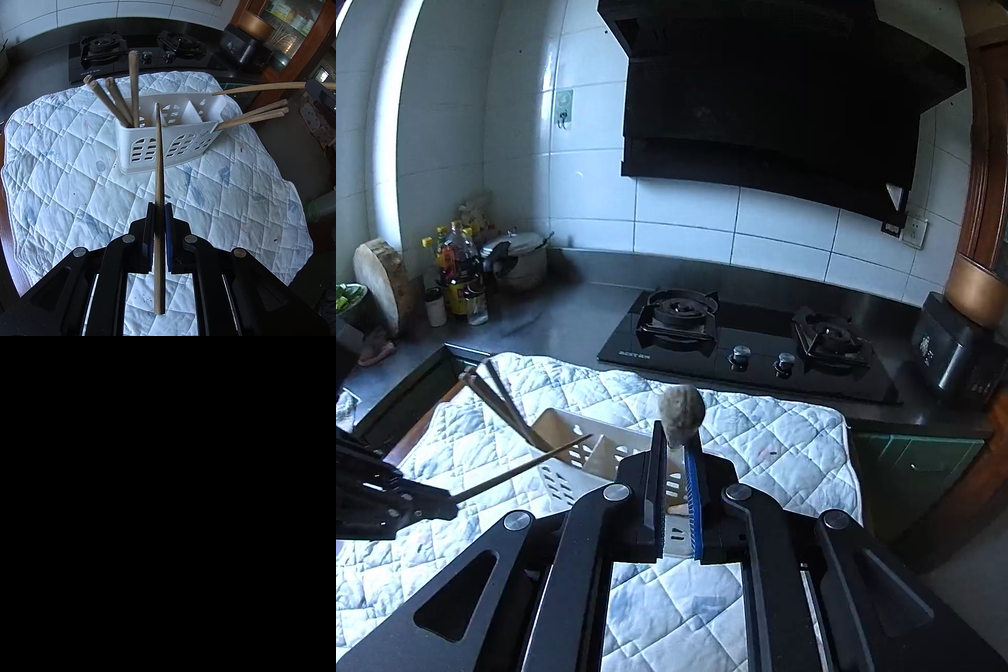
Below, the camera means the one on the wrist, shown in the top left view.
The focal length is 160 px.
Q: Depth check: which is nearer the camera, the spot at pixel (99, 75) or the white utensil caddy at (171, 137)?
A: The white utensil caddy at (171, 137)
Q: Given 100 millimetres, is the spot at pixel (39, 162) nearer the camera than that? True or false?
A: False
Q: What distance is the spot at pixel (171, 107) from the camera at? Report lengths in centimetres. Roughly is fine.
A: 26 centimetres
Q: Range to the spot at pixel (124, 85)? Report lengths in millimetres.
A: 412 millimetres
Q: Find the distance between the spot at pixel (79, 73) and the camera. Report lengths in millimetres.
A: 432 millimetres
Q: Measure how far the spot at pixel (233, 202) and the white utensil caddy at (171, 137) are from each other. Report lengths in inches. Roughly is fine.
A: 9 inches
